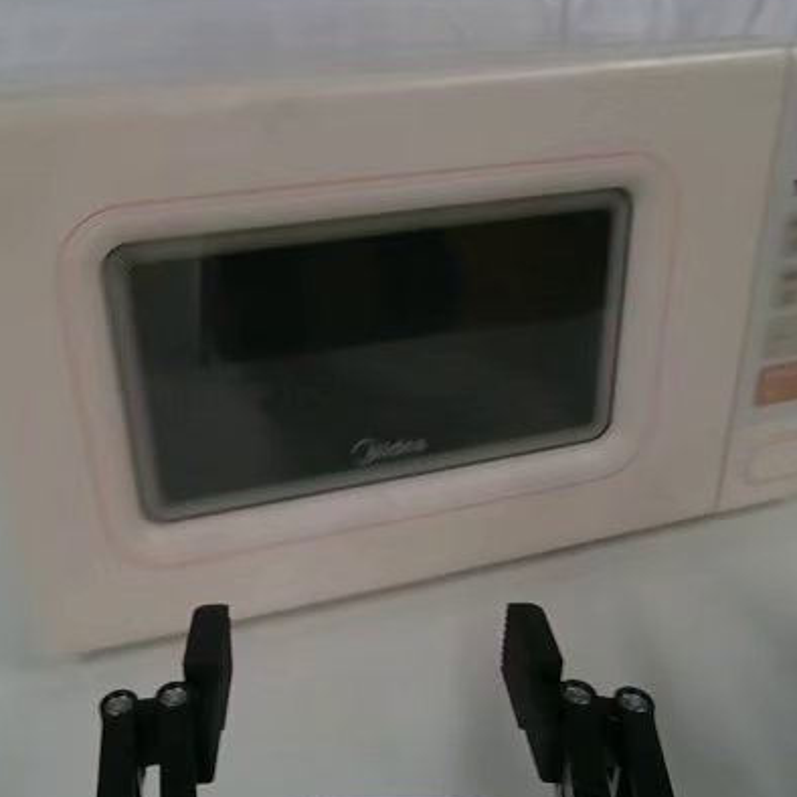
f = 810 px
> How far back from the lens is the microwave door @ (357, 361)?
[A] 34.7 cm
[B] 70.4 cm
[A] 34.7 cm
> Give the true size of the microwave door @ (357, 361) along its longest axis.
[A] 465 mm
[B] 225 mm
[B] 225 mm
